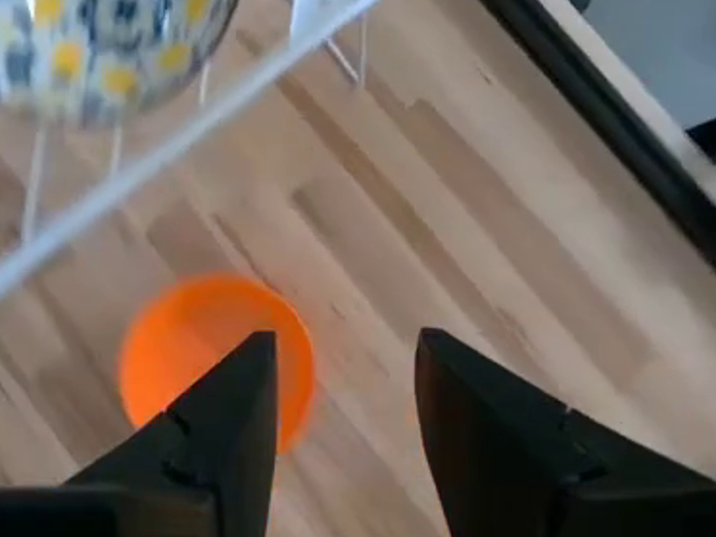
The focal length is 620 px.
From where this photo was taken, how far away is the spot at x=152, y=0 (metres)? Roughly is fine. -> 0.26
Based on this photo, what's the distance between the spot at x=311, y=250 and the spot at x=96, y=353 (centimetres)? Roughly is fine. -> 16
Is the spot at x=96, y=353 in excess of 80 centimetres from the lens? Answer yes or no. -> No.
